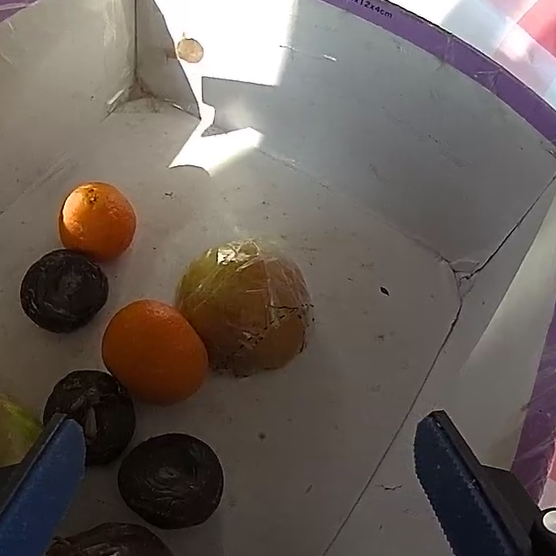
Prompt: If a scanner swept across the photo starting from its right edge, which would it reach first, the yellow-green fruit at pixel 245,297 or the smaller orange at pixel 155,352?
Response: the yellow-green fruit

Prompt: A tight bounding box around the smaller orange at pixel 155,352 must grow to also include the yellow-green fruit at pixel 245,297. Which side edge has to be pushed outward, the left or right one?
Response: right

